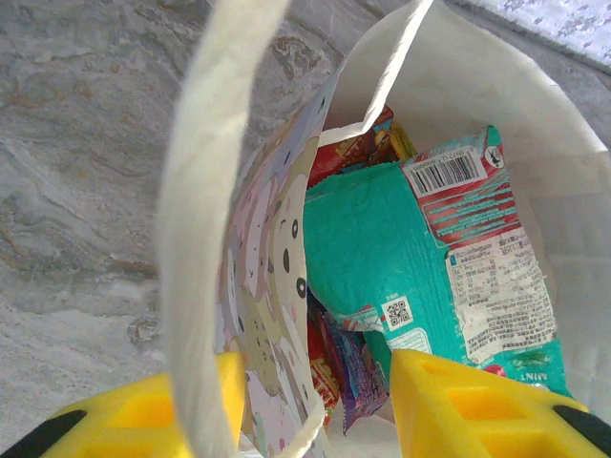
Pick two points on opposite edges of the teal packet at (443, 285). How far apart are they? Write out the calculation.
Physical size ~ 9.8 cm
Edge pixels: (336, 319), (534, 258)
Apparent size = sqrt((534 - 336)**2 + (319 - 258)**2) = 207 px
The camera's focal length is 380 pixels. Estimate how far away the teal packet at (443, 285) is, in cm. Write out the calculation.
Depth = focal length * physical size / apparent size = 380 * 9.8 / 207 = 18.0 cm
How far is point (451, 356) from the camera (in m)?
0.169
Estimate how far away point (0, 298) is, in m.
0.288
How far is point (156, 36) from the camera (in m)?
0.347
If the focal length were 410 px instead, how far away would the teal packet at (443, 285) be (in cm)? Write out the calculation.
Depth = focal length * physical size / apparent size = 410 * 9.8 / 207 = 19.4 cm
